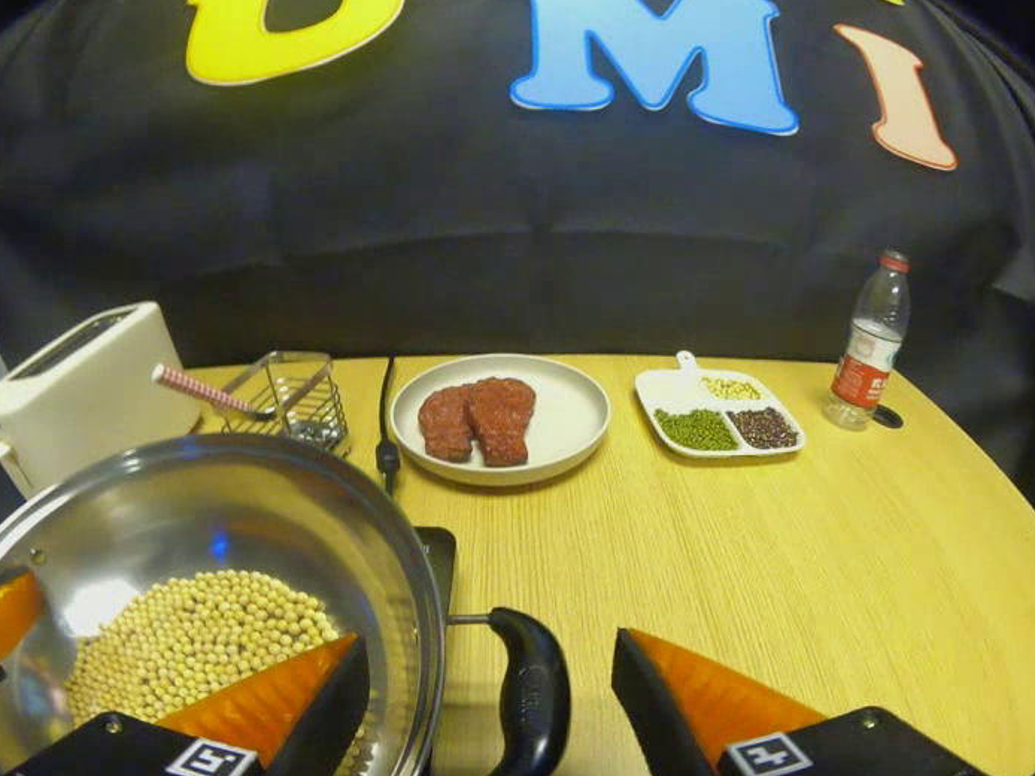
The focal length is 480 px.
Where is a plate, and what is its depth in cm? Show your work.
Pixel: (571, 400)
Opposite edges: (389, 420), (609, 420)
Span in pixels = 609 - 389 = 220 px
Real span ≈ 20.3 cm
Depth = focal length · real span / span in pixels = 480 · 20.3 / 220 = 44.3 cm
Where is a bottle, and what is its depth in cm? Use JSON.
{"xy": [882, 306], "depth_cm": 34.0}
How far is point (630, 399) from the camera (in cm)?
48.7
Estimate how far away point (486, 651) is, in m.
0.263
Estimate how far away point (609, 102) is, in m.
0.384
